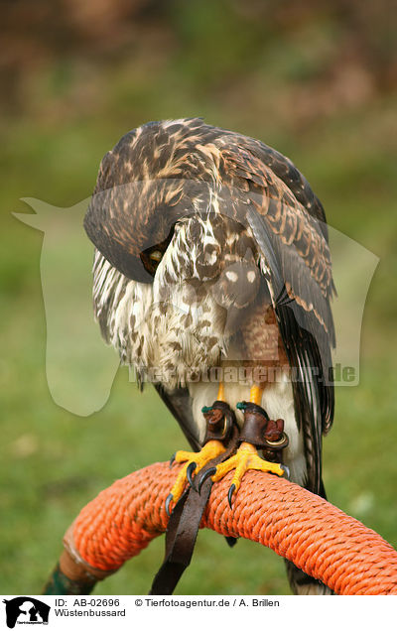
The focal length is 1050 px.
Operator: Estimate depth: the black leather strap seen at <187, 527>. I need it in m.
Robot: around 0.866 m
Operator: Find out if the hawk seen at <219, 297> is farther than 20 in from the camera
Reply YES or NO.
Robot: YES
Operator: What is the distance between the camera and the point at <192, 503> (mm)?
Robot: around 889 mm
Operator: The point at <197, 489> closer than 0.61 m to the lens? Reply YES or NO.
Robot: NO
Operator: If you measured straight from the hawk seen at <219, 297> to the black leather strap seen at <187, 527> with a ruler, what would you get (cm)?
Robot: around 19.4 cm
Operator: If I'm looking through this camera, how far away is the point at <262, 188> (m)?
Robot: around 0.886 m
